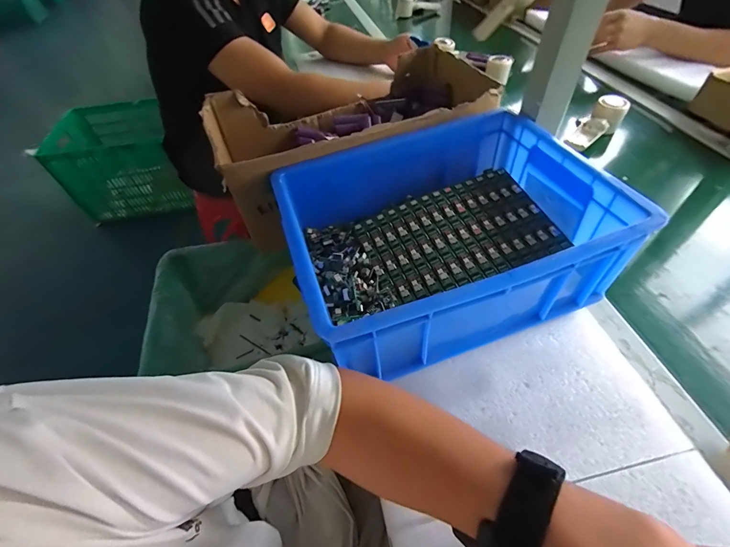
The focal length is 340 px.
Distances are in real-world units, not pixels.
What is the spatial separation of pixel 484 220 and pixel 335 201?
0.659ft

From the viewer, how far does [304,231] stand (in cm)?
48.0

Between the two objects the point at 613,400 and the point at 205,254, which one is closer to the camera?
the point at 613,400

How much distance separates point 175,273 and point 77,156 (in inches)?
42.64

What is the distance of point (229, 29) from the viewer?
716mm

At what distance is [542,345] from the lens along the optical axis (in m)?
0.373

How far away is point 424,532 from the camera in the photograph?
280 mm

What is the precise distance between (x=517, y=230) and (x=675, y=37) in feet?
2.716

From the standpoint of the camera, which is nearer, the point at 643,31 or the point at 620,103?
the point at 620,103

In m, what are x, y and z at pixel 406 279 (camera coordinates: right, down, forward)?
(0.049, 0.007, 0.397)

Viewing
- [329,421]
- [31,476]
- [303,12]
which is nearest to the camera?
[31,476]

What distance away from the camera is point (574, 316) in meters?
0.390

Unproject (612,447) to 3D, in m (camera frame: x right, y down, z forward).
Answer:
(0.221, 0.156, 0.305)

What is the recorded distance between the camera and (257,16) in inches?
34.74

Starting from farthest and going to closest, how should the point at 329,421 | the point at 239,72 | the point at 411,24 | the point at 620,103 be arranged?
the point at 411,24, the point at 239,72, the point at 620,103, the point at 329,421

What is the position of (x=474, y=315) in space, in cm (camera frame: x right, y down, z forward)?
(12.5, 4.8, 38.8)

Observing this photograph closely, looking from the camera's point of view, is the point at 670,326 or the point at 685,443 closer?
the point at 685,443

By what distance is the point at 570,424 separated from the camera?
320mm

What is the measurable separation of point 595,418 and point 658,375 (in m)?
0.121

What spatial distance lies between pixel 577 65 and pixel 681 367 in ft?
1.210

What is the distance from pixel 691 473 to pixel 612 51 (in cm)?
96.8

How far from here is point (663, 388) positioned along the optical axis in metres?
0.366

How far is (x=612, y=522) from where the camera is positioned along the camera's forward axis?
0.527 feet
